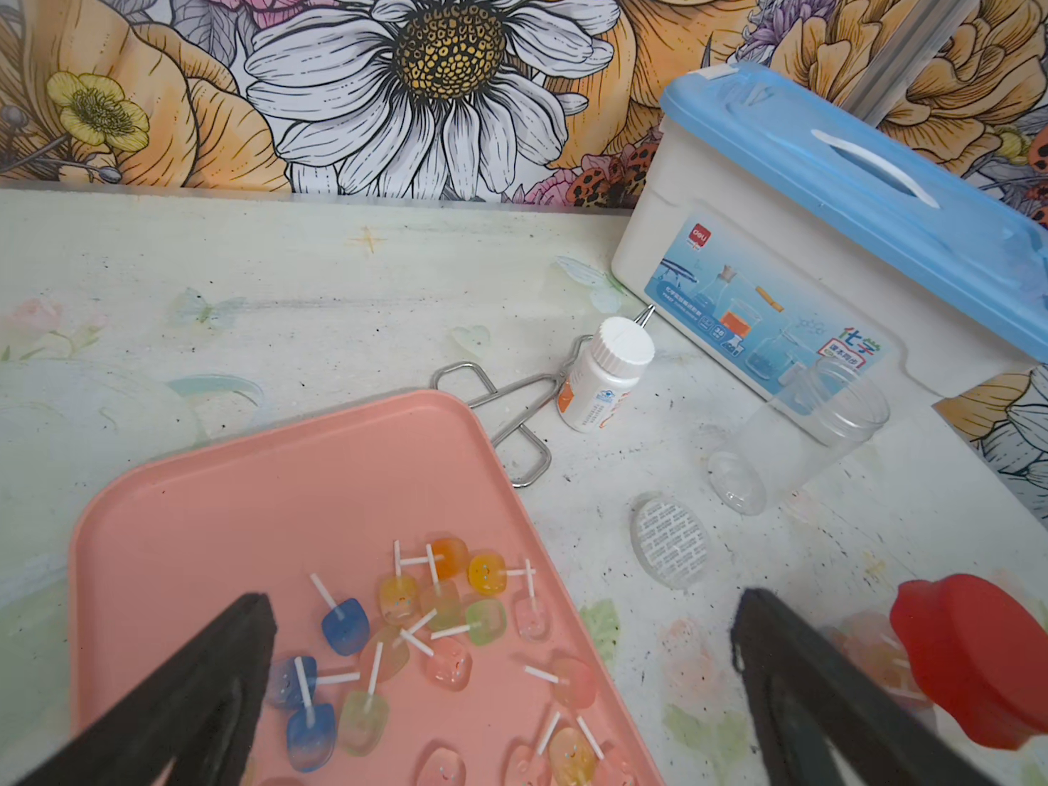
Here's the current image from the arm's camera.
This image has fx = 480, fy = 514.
Q1. If the image were flipped so that left becomes right, which side of the red lid would the small white bottle @ (612, 362) be on, right or left?
A1. right

Q2. If you extend the line from the small white bottle @ (612, 362) through the red lid beyond the red lid, does it keep heading right or left horizontally?
A2. right

